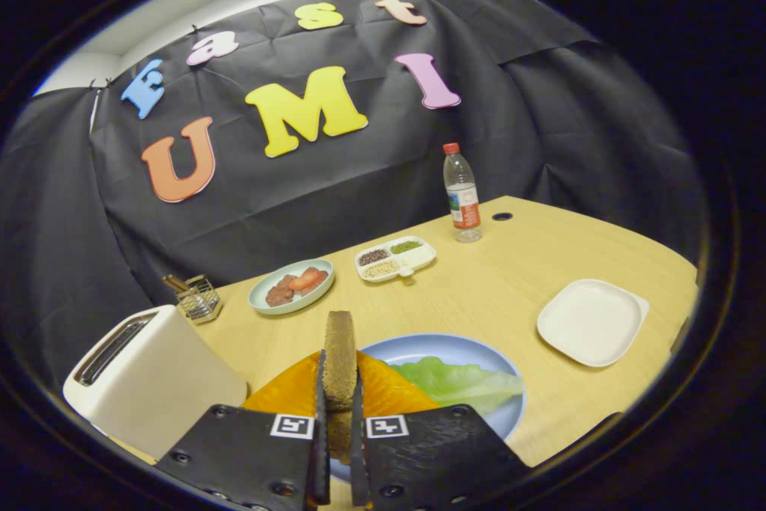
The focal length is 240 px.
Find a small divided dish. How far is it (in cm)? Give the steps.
Pixel: (399, 263)
Edge pixels: (358, 271), (432, 247)
Apparent span = sqrt((432 - 358)^2 + (271 - 247)^2) = 78 px
Real span: about 16.3 cm
Distance = focal length * real span / apparent span = 240 * 16.3 / 78 = 50.2 cm
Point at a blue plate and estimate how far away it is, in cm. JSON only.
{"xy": [403, 350], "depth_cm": 23.0}
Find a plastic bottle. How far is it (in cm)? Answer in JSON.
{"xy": [456, 170], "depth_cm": 42.7}
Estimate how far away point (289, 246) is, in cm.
79.3
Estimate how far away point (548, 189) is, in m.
0.741
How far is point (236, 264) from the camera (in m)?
0.786
